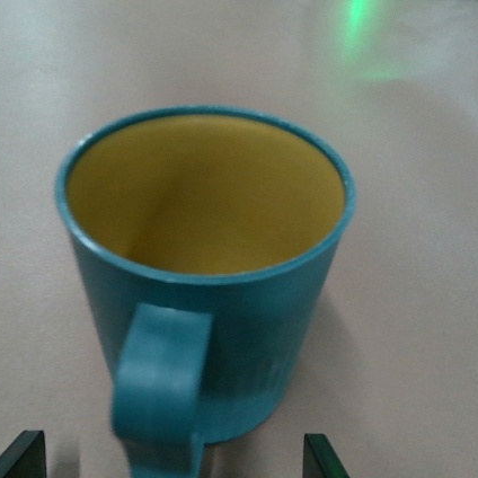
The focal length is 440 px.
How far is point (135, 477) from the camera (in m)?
0.117
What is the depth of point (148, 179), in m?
0.152
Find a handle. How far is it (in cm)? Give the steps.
Pixel: (159, 372)
Opposite edges: (113, 404), (197, 410)
Size in pixels = √((197 - 113)² + (410 - 404)²) = 84 px
Actual size ≈ 1.8 cm
Distance = focal length × actual size / size in pixels = 440 × 1.8 / 84 = 9.4 cm
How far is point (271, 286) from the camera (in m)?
0.102
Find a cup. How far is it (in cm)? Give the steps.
Pixel: (206, 213)
Opposite edges: (183, 106), (261, 422)
Size in pixels = √((261 - 183)² + (422 - 106)²) = 325 px
Actual size ≈ 11.4 cm
Distance = focal length × actual size / size in pixels = 440 × 11.4 / 325 = 15.4 cm
